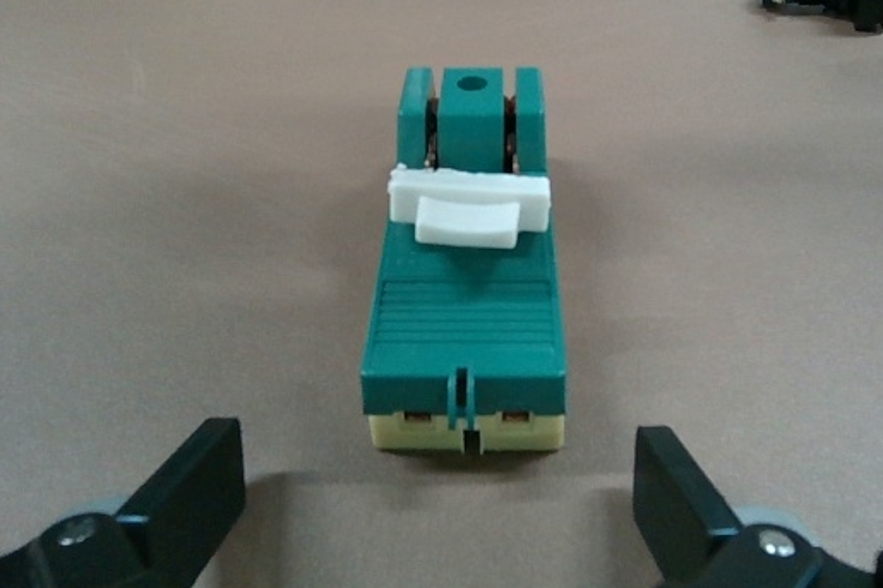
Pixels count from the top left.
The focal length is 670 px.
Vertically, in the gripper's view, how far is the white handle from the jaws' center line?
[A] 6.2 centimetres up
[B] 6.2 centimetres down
A
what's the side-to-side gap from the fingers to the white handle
0.7 centimetres to the right
